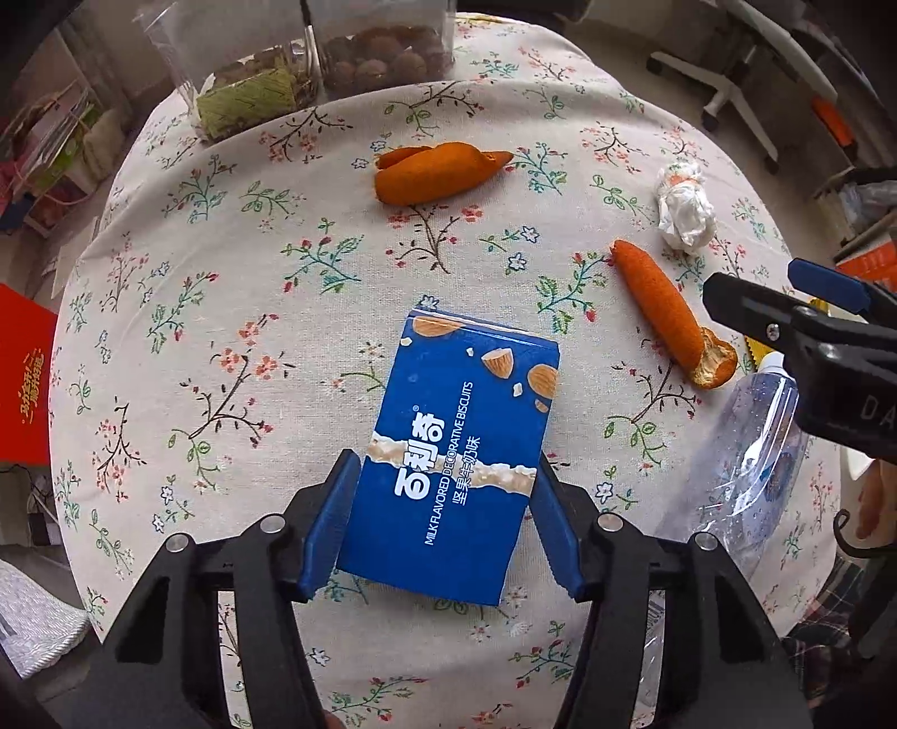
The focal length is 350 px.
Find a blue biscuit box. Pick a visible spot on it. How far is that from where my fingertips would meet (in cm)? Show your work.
Where the fingertips would meet: at (441, 461), depth ≈ 13.1 cm
Blue biscuit box: at (447, 479), depth ≈ 10.3 cm
Forward = object depth - fingertip depth = 10.3 - 13.1 = -2.8 cm
Right of the fingertips ≈ 0.2 cm
Down from the fingertips ≈ -0.2 cm
Distance = √(forward² + right² + down²) = √((-2.8)² + 0.2² + (-0.2)²) = 2.8 cm
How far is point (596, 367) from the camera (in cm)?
13.9
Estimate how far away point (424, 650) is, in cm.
10.8
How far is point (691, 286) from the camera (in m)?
0.15
